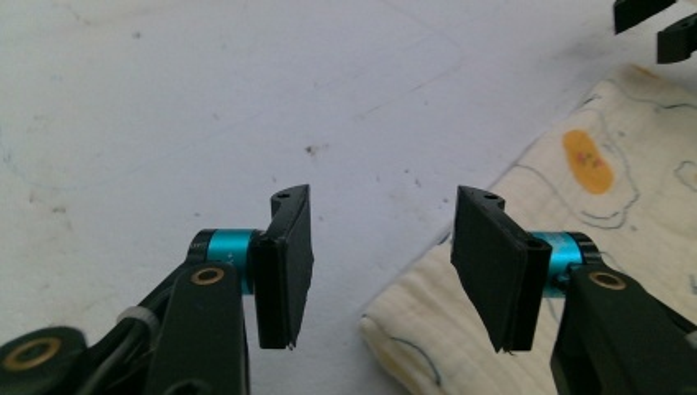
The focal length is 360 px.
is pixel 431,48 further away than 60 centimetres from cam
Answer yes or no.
no
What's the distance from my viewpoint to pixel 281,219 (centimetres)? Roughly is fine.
8 centimetres
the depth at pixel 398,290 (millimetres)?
140 millimetres
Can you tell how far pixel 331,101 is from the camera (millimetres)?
218 millimetres
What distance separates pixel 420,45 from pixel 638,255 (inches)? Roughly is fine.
8 inches
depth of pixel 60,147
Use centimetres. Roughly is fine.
17 centimetres
